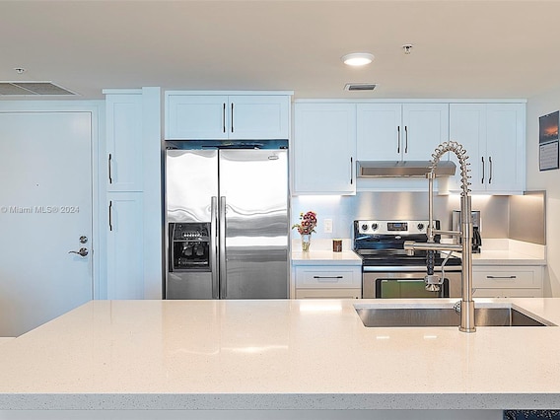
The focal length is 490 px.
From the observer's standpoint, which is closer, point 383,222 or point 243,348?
point 243,348

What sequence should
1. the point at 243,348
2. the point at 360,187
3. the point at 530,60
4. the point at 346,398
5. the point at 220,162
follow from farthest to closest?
the point at 360,187 > the point at 220,162 > the point at 530,60 > the point at 243,348 > the point at 346,398

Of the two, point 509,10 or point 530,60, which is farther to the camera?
point 530,60

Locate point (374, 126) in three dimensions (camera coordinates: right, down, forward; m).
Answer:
(0.77, -0.68, 4.05)

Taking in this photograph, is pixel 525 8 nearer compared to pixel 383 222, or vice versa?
pixel 525 8

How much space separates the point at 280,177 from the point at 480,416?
2.30m

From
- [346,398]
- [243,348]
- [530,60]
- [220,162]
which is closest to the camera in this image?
[346,398]

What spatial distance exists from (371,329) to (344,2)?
52.0 inches

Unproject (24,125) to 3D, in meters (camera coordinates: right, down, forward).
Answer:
(-2.17, -0.71, 4.10)

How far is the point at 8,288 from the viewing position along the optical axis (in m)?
4.11

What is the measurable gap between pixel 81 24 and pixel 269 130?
171cm

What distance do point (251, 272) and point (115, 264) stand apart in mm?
1064

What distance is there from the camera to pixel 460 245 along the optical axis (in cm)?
173

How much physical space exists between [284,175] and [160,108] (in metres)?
1.04

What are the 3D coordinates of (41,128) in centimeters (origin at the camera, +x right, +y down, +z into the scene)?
(-202, -69, 411)

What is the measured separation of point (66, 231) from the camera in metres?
4.14

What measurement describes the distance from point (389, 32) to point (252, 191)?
5.15 ft

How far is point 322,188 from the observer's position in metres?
4.06

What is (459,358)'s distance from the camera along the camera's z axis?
139 cm

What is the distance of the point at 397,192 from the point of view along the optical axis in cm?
435

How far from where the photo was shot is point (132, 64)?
2946 millimetres

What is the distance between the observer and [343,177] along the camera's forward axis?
4.06m

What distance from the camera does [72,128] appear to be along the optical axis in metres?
4.12
